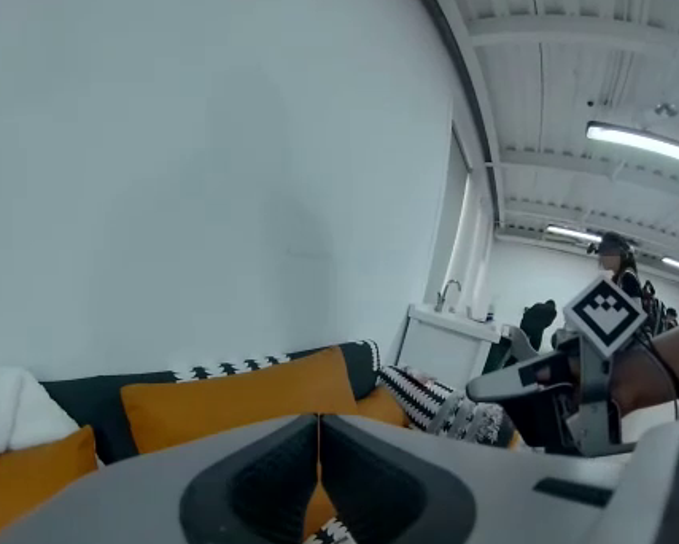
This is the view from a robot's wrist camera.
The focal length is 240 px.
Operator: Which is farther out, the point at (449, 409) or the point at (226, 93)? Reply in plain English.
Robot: The point at (449, 409) is more distant.
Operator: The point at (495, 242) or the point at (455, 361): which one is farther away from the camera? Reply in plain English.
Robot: My answer is the point at (495, 242).
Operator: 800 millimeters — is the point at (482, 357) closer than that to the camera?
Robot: no
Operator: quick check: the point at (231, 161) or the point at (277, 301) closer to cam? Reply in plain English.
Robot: The point at (231, 161) is closer to the camera.
